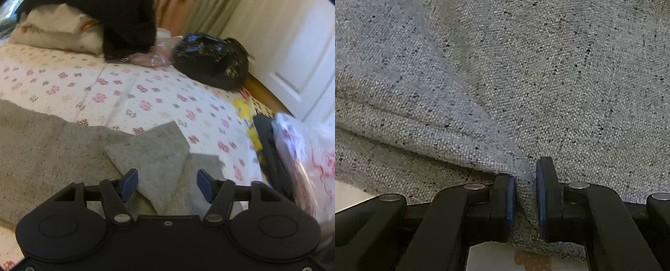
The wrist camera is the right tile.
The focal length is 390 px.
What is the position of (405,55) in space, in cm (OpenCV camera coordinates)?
(-4.0, -3.2, 15.2)

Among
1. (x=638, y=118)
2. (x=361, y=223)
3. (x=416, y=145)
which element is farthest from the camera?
(x=638, y=118)

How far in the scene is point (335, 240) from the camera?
78mm

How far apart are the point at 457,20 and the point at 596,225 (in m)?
0.117

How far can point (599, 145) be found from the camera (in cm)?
15.3

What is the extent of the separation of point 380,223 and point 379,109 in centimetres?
7.1

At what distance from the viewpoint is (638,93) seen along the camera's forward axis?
0.169 metres

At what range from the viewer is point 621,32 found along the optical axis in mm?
176

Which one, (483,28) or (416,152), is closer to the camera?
(416,152)

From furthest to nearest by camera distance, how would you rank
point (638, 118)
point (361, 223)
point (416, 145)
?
1. point (638, 118)
2. point (416, 145)
3. point (361, 223)

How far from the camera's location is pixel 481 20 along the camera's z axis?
0.168m

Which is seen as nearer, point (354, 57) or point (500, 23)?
point (354, 57)

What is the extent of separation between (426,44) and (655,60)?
0.357 feet

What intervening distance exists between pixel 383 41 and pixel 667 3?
0.144 metres

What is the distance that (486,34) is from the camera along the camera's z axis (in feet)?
0.550

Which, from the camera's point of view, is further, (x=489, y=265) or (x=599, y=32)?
(x=599, y=32)

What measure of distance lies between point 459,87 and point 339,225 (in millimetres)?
86

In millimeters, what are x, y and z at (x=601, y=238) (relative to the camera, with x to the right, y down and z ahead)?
(20, 22, 76)

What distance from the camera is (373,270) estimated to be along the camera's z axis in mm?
74

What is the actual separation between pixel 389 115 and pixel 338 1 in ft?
0.191

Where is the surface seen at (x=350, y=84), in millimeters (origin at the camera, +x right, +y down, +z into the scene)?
(-60, -18, 140)

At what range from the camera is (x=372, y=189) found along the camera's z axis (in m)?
0.147

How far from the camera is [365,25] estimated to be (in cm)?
15.0
